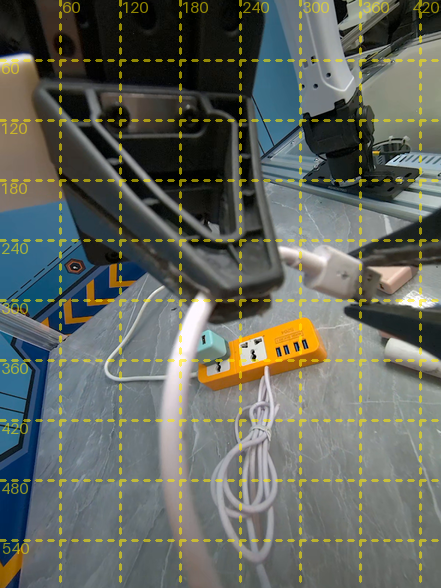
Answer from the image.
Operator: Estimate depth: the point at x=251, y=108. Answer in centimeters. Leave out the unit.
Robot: 8.4
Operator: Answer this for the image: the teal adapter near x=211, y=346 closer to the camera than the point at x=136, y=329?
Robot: yes
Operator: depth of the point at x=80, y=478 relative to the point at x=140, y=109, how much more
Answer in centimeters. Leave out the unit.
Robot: 31.1
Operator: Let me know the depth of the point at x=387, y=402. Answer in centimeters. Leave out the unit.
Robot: 25.4
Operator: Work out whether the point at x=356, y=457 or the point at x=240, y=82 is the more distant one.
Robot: point at x=356, y=457
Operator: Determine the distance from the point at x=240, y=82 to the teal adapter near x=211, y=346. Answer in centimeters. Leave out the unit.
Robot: 26.5
